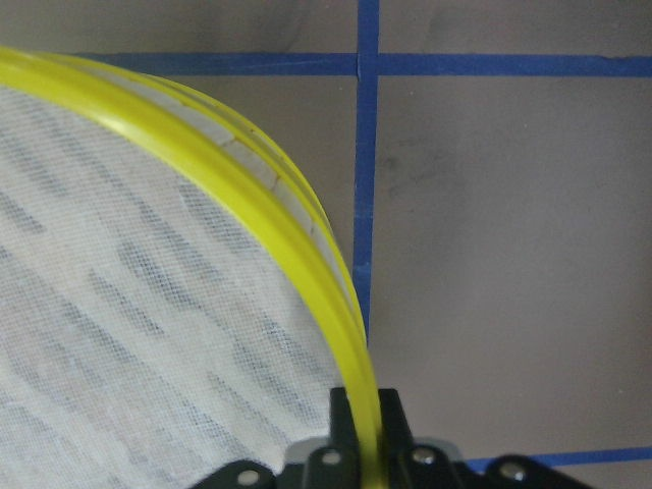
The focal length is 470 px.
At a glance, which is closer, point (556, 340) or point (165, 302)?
point (165, 302)

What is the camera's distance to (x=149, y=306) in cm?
16.2

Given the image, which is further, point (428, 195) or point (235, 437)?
point (428, 195)

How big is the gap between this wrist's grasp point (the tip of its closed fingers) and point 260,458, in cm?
4.5

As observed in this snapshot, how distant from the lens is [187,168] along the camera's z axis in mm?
102

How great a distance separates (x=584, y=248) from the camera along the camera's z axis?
0.262m

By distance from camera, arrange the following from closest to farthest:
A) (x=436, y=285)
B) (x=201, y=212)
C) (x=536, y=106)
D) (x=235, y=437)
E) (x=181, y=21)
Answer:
(x=201, y=212) < (x=235, y=437) < (x=181, y=21) < (x=536, y=106) < (x=436, y=285)

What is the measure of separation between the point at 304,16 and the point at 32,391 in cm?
19.1

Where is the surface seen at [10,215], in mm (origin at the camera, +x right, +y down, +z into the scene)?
(-104, -8, 152)

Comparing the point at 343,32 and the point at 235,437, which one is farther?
the point at 343,32

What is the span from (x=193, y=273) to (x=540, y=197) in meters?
0.187

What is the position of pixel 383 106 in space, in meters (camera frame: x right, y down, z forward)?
(0.025, -0.066, 0.231)

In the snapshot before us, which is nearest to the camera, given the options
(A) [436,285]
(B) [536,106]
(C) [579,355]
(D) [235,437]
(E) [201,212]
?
(E) [201,212]

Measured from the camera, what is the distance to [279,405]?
16.4cm

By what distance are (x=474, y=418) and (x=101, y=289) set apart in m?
0.229

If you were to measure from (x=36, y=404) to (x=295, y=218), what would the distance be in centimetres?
13.3

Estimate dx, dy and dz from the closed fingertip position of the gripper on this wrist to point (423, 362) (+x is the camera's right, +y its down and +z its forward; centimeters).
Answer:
(4.2, 1.0, 11.5)

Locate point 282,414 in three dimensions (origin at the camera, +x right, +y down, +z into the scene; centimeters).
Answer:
(-1.7, 6.1, 16.5)

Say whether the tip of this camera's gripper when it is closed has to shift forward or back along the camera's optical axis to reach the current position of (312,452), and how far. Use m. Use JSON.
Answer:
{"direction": "back", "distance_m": 0.044}

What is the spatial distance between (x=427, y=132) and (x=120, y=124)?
16.8cm

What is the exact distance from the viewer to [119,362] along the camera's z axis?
168 mm

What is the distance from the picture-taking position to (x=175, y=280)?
0.519 ft

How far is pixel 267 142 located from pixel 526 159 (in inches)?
5.38

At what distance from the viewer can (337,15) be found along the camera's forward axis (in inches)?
8.58

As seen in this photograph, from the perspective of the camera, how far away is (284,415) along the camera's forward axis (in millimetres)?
165

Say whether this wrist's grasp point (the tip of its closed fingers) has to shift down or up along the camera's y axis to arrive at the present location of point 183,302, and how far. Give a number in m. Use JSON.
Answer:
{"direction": "up", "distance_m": 0.039}

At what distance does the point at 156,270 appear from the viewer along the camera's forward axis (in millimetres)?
158
